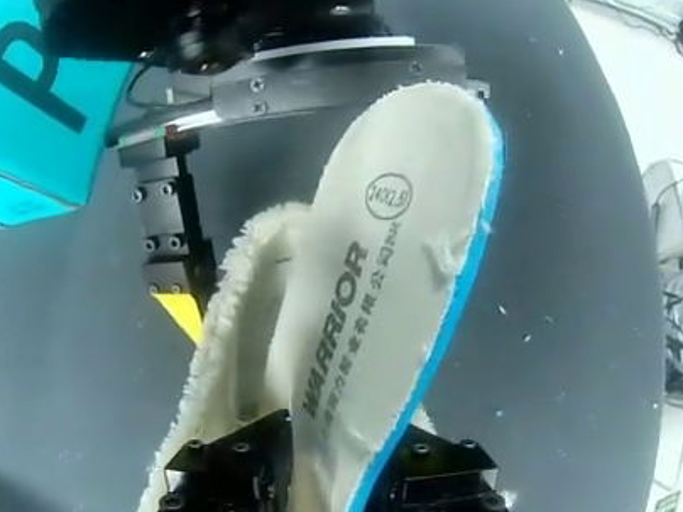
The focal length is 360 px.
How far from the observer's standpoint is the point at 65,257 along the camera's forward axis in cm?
19.9

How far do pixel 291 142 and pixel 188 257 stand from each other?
0.307 feet

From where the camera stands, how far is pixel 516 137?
174mm

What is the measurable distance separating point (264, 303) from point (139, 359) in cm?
9.9

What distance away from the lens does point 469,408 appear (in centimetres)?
15.0

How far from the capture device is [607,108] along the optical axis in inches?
6.73

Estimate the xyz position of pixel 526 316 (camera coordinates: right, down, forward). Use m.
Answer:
(0.090, 0.028, 0.155)

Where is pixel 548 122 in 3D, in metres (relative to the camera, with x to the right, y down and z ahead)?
(0.120, -0.081, 0.173)

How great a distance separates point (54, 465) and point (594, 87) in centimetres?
47.5

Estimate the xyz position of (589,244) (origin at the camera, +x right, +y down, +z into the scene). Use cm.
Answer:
(13.2, -0.9, 15.7)

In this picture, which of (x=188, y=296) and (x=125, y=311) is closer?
(x=188, y=296)

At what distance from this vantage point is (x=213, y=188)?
0.19 meters

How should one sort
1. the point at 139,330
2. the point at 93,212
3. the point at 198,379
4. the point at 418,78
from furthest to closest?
the point at 93,212 → the point at 139,330 → the point at 198,379 → the point at 418,78

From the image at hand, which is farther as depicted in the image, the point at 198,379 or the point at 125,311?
the point at 125,311

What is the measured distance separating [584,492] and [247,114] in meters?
0.23

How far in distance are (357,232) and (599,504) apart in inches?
8.06

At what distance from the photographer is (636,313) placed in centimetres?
14.6

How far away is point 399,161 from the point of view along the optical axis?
3.51 inches

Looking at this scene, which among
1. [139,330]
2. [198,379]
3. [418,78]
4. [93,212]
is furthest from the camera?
[93,212]

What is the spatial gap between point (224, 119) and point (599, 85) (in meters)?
0.24

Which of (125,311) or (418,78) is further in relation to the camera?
(125,311)

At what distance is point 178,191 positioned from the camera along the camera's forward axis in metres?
0.12

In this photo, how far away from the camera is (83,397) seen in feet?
0.58
